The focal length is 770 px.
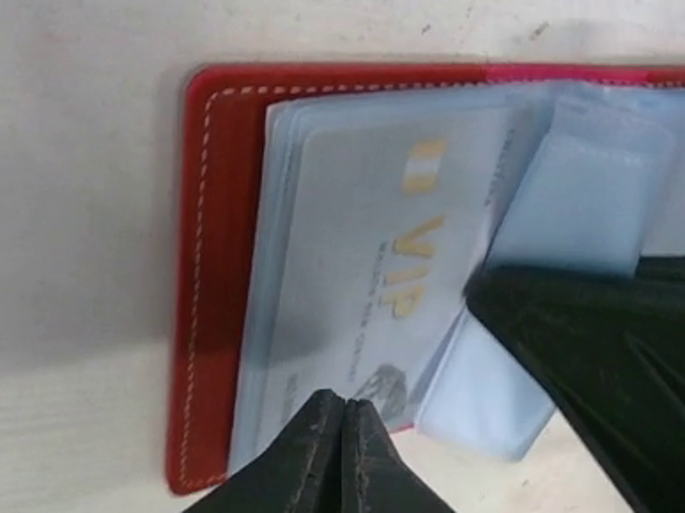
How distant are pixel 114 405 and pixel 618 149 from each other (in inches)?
4.54

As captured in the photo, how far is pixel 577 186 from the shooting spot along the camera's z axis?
15.9 centimetres

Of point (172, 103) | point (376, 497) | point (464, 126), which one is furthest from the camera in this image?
point (464, 126)

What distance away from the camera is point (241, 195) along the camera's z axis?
5.55 inches

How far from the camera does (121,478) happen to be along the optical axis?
0.565ft

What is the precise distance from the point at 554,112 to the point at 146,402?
10.4cm

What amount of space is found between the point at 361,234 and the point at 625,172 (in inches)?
2.14

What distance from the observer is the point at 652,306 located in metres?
0.152

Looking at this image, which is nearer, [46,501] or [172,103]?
[172,103]

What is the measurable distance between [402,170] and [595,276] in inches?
1.93

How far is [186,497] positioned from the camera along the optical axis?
0.611 feet

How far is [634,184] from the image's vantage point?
0.505 feet

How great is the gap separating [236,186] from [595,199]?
0.073 metres

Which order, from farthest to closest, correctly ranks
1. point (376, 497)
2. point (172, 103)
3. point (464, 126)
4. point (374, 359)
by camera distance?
point (374, 359)
point (464, 126)
point (172, 103)
point (376, 497)

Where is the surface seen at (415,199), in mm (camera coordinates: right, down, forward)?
(15, -11, 155)

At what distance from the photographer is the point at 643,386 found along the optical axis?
15.8cm

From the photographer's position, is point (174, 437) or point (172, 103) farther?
point (174, 437)

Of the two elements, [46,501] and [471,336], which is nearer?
[46,501]

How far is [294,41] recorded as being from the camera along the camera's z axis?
131 mm

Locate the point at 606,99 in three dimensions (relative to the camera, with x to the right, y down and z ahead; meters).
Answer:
(0.055, -0.032, 0.160)

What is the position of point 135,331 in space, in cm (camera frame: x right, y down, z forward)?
(-4.0, 1.5, 15.0)

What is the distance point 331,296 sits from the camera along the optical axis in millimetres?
160
